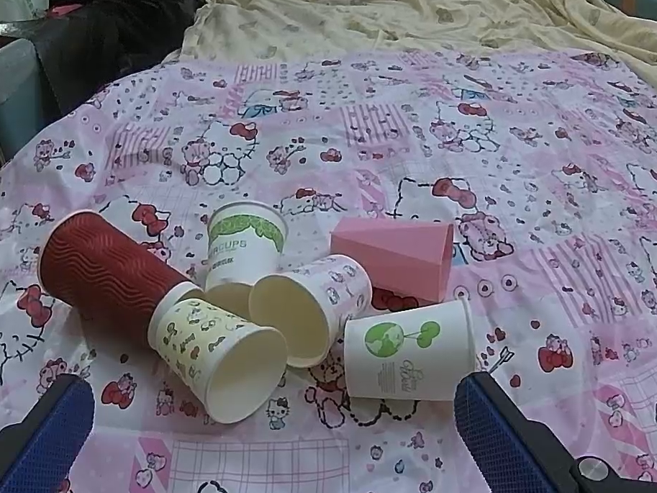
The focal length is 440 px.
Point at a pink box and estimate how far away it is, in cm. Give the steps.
Pixel: (396, 255)
Endpoints: (351, 258), (450, 265)
Apparent span = √((450 - 351)² + (265 - 258)²) = 99 px
Physical span ≈ 7.8 cm
Depth = focal length × physical span / apparent span = 440 × 7.8 / 99 = 34.7 cm
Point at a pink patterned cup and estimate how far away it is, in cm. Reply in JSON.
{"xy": [310, 301], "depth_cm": 28.0}
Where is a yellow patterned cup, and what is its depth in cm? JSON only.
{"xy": [213, 352], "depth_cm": 25.9}
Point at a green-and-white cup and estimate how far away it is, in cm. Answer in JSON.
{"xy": [242, 247], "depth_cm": 34.3}
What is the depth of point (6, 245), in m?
0.440
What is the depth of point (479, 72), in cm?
71.1
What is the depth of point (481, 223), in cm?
40.0
